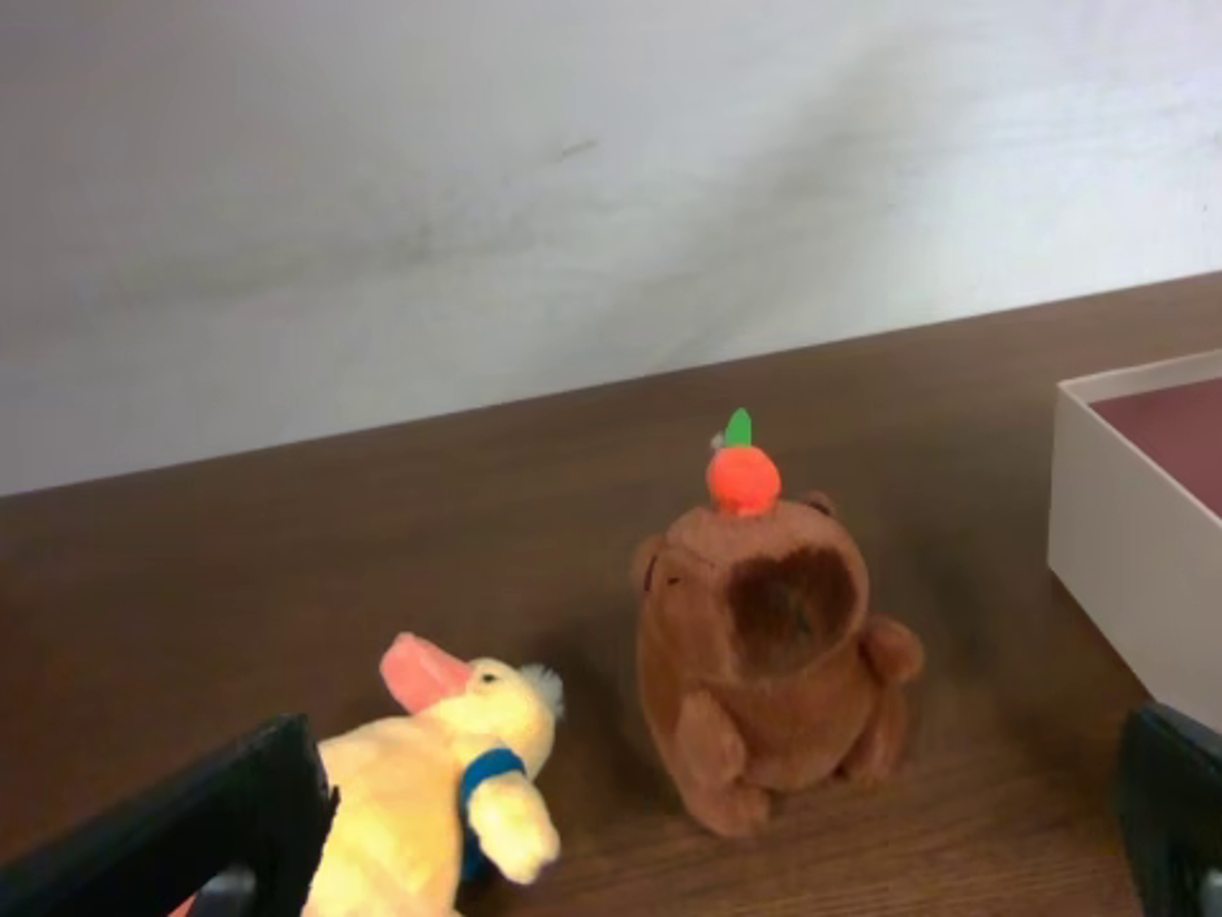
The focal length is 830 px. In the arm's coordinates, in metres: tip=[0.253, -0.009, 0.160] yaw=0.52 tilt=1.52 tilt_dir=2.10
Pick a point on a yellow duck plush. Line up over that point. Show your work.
Yellow duck plush: pixel (434, 767)
Going straight down, the gripper lands: below the image
Error right in the image: about -0.112 m
Error up in the image: about 0.114 m
Image right, in the arm's axes = (cos(yaw), sin(yaw)) = (cos(0.52), sin(0.52)) = (0.868, 0.497)
Image up, in the arm's axes = (-sin(yaw), cos(yaw)) = (-0.497, 0.868)
Move = error right * image right + error up * image up = -0.112 * (0.868, 0.497) + 0.114 * (-0.497, 0.868) = (-0.154, 0.043) m
Goal = tip + move = (0.253, -0.009) + (-0.154, 0.043) = (0.099, 0.034) m
Length of the move = sqrt((-0.154)^2 + 0.043^2) = 0.160 m
Lined up to begin with (within 0.02 m)? 0.160 >= 0.02, so no
